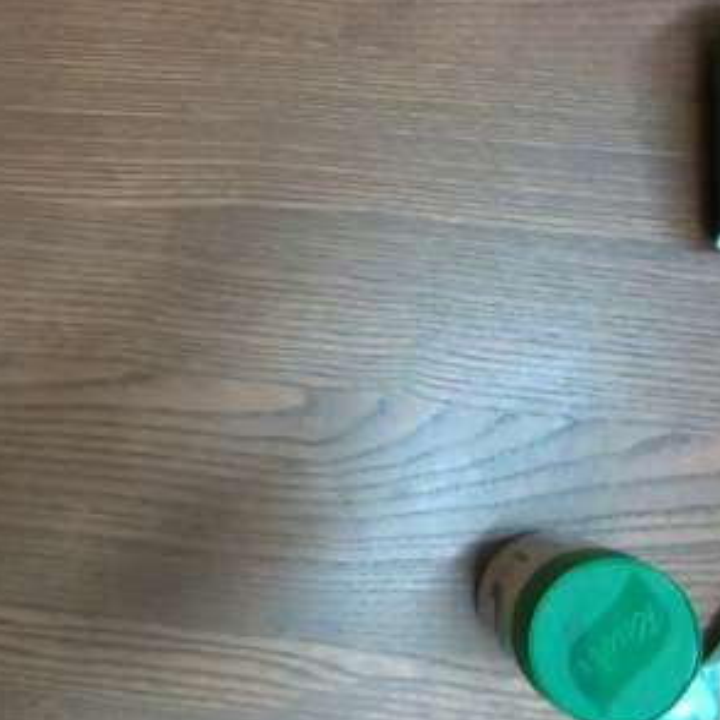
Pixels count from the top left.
Q: Which side of centre would the jar lid appear on in a copy of this photo wrongly mirrored left-to-right twice, right or left?
A: Right.
Q: If each half of the frame held a separate inventory, which half's inventory, right or left, would be missing the jar lid?
A: Left.
